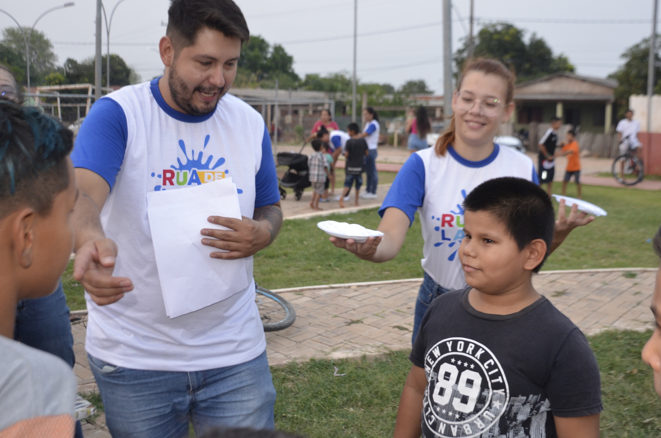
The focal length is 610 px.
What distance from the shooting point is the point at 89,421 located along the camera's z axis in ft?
13.3

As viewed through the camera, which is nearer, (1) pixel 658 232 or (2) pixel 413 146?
(1) pixel 658 232

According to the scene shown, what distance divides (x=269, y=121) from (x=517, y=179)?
23835 millimetres

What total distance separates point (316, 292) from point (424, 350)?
4621 millimetres

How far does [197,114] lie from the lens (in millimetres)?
2320

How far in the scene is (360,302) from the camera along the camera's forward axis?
255 inches

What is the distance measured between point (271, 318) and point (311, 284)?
5.48 feet

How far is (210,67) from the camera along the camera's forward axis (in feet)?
7.60

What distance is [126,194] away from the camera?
7.34 feet

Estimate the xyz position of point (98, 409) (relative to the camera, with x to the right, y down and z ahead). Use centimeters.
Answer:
(-156, 128, 417)

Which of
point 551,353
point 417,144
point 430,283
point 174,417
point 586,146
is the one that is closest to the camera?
point 551,353

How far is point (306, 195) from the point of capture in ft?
48.4

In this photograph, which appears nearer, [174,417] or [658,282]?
[658,282]

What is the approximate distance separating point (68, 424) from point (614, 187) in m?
18.4

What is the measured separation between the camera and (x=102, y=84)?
56.4ft

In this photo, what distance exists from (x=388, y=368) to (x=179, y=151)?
2.97m

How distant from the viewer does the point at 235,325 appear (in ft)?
7.73

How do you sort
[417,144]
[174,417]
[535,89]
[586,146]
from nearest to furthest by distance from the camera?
1. [174,417]
2. [417,144]
3. [586,146]
4. [535,89]

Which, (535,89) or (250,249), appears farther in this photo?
(535,89)

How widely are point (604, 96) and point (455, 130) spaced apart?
4066cm

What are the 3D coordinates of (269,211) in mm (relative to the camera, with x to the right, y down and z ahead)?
(-264, -34, 2645)

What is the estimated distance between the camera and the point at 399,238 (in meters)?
2.82

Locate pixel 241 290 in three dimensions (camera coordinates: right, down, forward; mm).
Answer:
(-346, 275, 2389)
